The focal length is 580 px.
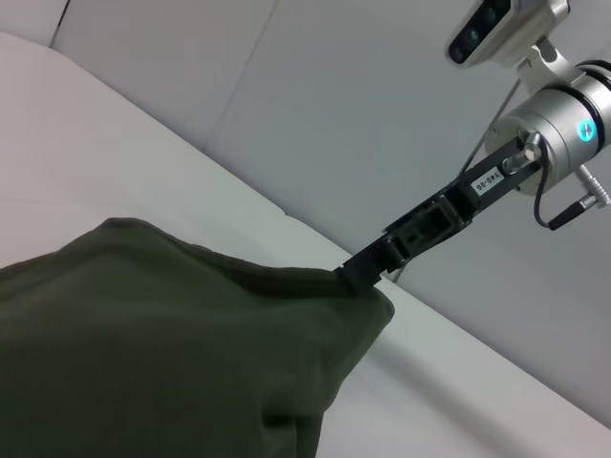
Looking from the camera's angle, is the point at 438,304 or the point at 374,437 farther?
the point at 438,304

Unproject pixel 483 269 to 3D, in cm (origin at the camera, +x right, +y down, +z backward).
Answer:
(24.4, 4.8, -77.2)

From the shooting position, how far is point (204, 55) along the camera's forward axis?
3.097ft

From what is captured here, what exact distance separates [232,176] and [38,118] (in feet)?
1.022

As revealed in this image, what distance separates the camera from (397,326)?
25.36 inches

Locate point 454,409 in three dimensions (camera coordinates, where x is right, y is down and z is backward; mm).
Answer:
(136, 155, -512)

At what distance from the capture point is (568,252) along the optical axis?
2.392 ft

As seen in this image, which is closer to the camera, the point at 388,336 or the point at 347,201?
the point at 388,336

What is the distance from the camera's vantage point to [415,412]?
1.528 feet

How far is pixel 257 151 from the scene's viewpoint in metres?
0.911

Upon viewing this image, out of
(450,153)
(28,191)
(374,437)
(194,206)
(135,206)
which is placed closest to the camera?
(374,437)

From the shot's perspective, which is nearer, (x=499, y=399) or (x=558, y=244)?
(x=499, y=399)

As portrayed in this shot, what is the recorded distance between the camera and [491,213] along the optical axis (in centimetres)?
76.5

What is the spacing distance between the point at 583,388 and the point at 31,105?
759 mm

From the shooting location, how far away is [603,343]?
71.8 centimetres

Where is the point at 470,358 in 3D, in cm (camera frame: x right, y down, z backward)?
(19.8, 14.5, -67.6)

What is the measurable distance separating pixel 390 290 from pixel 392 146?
20.3 centimetres

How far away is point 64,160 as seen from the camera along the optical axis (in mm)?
588

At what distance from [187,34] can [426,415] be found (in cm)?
73.4

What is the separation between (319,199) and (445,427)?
0.458m

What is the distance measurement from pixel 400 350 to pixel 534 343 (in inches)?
10.36

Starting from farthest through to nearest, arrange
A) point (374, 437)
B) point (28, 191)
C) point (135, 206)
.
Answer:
point (135, 206), point (28, 191), point (374, 437)

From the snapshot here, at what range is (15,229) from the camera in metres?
0.411
